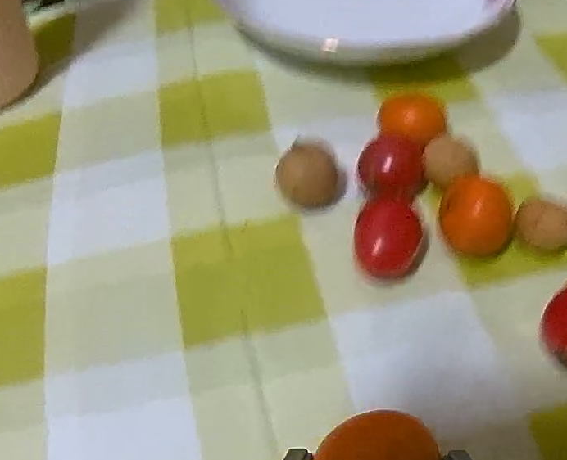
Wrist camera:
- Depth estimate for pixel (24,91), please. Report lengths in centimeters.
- Around 34.8 centimeters.
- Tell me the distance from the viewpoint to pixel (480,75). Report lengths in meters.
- I'd estimate 0.331 meters.
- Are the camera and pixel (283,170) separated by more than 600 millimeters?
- No.
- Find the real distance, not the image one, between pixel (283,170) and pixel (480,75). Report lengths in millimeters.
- Approximately 146 millimeters.
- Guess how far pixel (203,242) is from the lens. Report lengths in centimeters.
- Looks like 26.1 centimeters.
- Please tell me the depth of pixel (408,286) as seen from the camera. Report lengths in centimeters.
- 24.0 centimeters from the camera.
